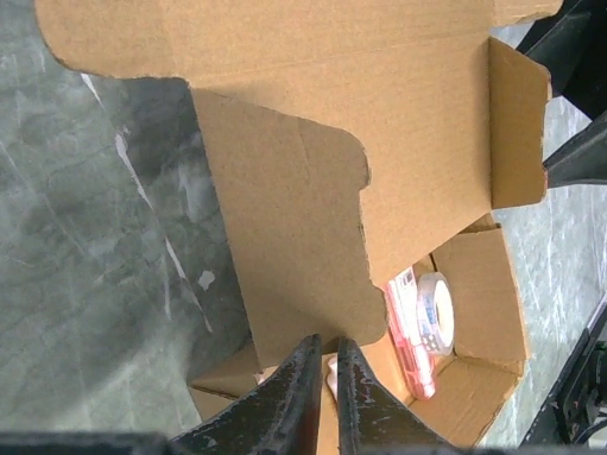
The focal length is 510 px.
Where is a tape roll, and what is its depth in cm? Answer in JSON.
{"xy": [434, 289], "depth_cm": 30.1}
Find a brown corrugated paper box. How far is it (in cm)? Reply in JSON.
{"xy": [371, 108], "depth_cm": 19.5}
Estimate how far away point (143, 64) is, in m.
0.126
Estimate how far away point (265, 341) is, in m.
0.168
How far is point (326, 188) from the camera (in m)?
0.134
